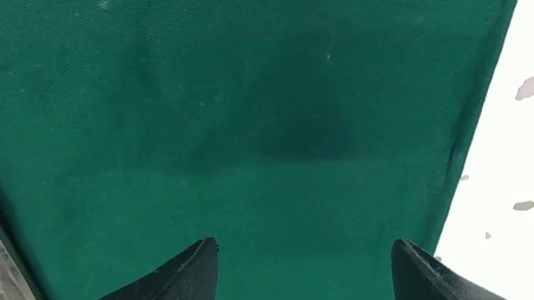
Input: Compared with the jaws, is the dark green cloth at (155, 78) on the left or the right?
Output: Easy: left.
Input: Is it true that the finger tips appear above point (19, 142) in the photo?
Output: No.
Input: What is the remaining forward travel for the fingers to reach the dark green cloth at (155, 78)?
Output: Still 49 millimetres.
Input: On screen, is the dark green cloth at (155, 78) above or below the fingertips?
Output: The dark green cloth at (155, 78) appears above the fingertips in the picture.
